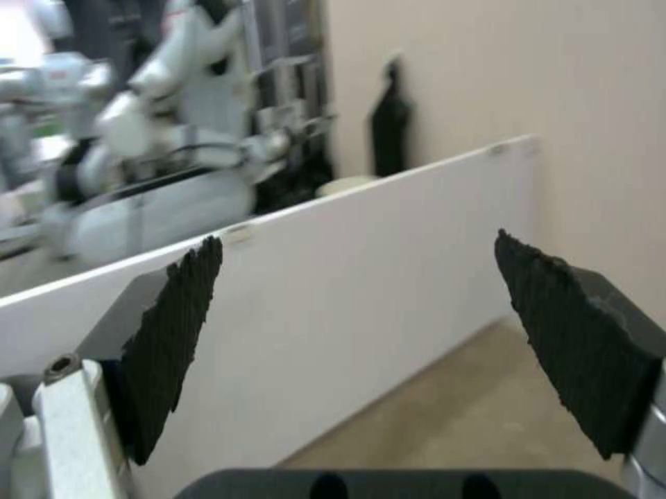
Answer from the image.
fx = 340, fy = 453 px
How much farther into the scene does point (361, 197) lie than point (171, 436) in inches? Leave out the unit.
4.3
Can you tell how far point (460, 385) is from the camera in inches? Leave out the unit.
34.4
Say whether point (532, 108) is located less than 57in from the camera that shot this.
yes
Is distance camera to point (304, 227) smaller than 40in?
yes
Could you estimate how far point (569, 39) is from the camera in inches? Leave out the unit.
32.7
